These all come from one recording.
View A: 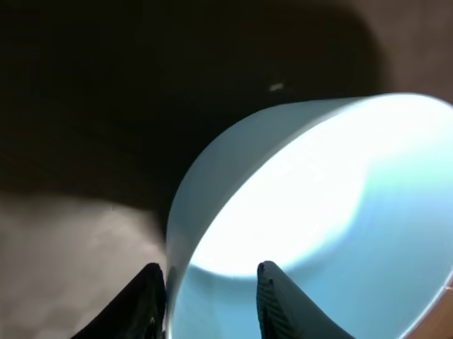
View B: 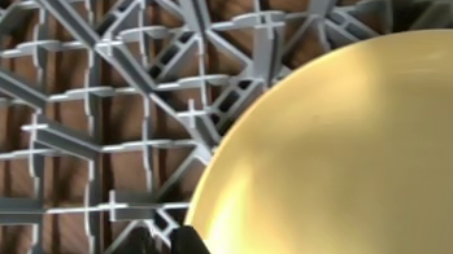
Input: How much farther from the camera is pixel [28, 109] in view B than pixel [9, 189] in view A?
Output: 190 millimeters
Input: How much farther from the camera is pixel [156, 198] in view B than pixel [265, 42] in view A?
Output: 150 millimeters
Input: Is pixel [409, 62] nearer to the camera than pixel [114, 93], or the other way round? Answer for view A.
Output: pixel [114, 93]
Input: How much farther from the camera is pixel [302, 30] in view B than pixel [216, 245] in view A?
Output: 144 millimeters
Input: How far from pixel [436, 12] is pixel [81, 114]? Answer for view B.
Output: 229 millimeters
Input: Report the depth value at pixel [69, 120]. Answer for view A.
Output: 90 millimeters
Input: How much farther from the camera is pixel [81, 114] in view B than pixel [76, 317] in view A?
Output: 158 millimeters
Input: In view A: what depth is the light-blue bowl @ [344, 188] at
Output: 139 millimeters
